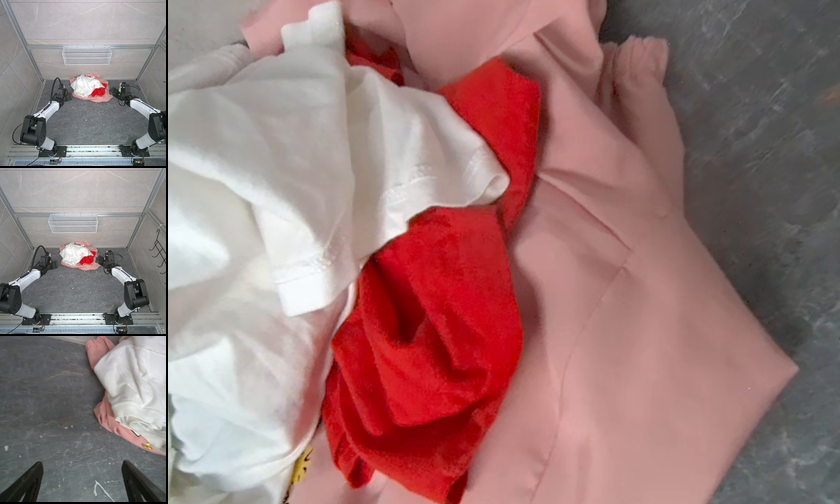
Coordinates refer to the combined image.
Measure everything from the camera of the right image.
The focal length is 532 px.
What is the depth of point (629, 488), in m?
0.195
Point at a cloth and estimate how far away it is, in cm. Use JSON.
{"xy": [428, 330], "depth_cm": 22.3}
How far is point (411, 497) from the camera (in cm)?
22.1
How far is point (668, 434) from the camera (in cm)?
19.2
